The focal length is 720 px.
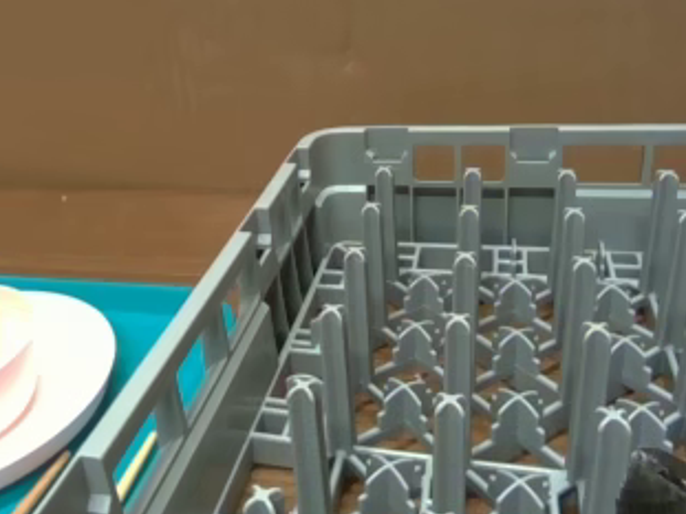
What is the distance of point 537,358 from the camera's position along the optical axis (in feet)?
1.305

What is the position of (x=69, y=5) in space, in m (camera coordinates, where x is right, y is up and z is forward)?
(-0.246, 0.226, 0.612)

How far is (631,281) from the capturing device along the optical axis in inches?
18.06

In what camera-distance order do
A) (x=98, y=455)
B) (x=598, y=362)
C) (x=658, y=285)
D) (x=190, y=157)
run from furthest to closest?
(x=190, y=157) > (x=658, y=285) > (x=598, y=362) > (x=98, y=455)

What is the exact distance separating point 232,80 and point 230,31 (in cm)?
4.2

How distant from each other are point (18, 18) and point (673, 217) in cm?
56.7

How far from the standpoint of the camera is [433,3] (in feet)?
1.789

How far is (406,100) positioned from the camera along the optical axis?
0.585 m

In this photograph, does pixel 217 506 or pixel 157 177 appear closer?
pixel 217 506

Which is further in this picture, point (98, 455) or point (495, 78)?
point (495, 78)

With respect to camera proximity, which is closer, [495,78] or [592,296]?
[592,296]

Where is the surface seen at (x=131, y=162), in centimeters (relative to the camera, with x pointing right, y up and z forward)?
(-20.5, 9.2, 67.4)

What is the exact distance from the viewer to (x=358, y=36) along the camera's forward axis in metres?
0.569

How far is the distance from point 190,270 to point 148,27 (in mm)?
228

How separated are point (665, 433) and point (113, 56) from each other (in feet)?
1.717

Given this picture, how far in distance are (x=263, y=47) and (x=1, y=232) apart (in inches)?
11.36

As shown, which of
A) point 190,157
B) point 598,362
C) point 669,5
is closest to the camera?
point 598,362

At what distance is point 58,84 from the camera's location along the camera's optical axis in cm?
65.4

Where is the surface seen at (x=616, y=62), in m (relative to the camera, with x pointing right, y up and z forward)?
(0.199, 0.143, 0.538)

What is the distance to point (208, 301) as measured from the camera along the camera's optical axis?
0.302 metres

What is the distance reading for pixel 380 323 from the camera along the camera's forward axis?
43.0cm

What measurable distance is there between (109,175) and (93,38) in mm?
135

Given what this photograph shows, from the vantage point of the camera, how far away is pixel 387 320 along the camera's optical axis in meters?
0.442
